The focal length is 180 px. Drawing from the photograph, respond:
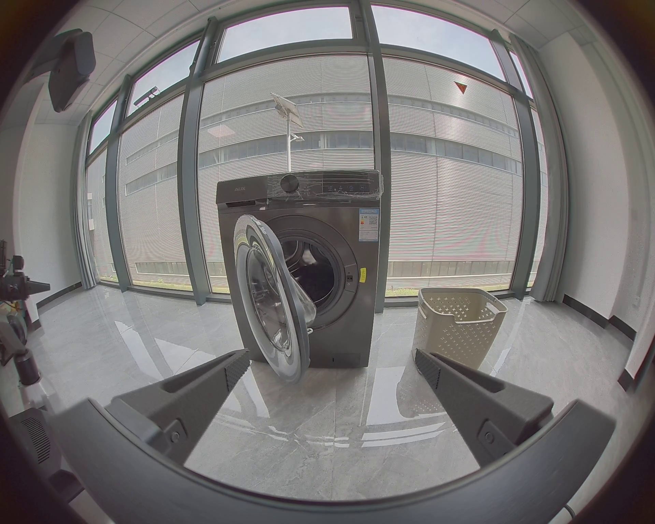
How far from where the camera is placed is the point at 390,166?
965 mm

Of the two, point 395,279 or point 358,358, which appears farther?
point 395,279

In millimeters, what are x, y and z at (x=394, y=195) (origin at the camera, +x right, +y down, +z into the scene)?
(442, -442, 1102)

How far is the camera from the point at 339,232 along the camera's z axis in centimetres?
58.1

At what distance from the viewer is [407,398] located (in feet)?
1.865

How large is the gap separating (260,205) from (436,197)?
1.151m

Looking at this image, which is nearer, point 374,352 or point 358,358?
point 358,358

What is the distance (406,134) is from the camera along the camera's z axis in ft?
3.182

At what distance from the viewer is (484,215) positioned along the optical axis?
3.608ft

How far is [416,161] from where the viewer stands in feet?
3.365

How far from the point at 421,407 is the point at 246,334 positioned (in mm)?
795

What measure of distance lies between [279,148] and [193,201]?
80.8 centimetres

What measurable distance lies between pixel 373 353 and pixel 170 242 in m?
1.915

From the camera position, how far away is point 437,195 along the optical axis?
108.6 cm

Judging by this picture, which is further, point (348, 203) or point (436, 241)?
point (436, 241)

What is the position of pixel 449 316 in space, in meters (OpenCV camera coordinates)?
(0.443, 0.200, 0.556)

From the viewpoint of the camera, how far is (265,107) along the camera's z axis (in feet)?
3.325
